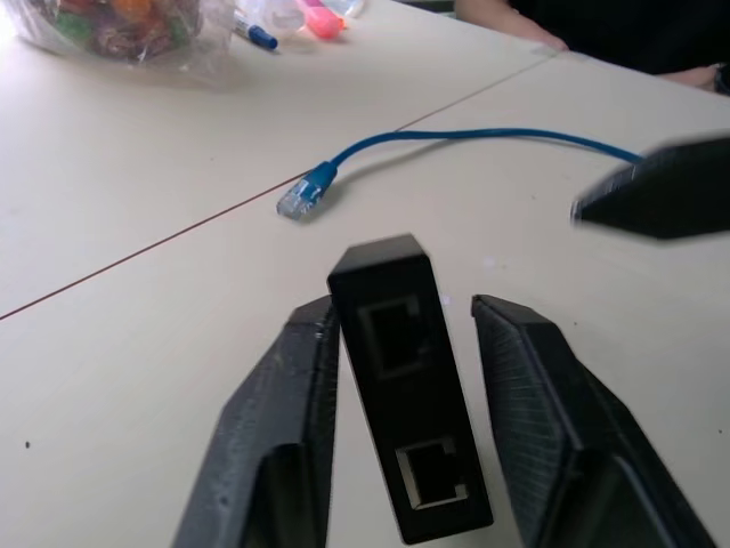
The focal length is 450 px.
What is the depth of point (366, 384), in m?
0.09
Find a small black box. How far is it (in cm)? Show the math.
Pixel: (405, 387)
Edges: (362, 401), (458, 377)
Size in pixels = √((458 − 362)² + (401 − 377)²) = 99 px
Real size ≈ 2.0 cm
Distance = focal length × real size ÷ size in pixels = 450 × 2.0 ÷ 99 = 9.1 cm
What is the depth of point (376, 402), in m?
0.09
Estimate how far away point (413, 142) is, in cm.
28.8
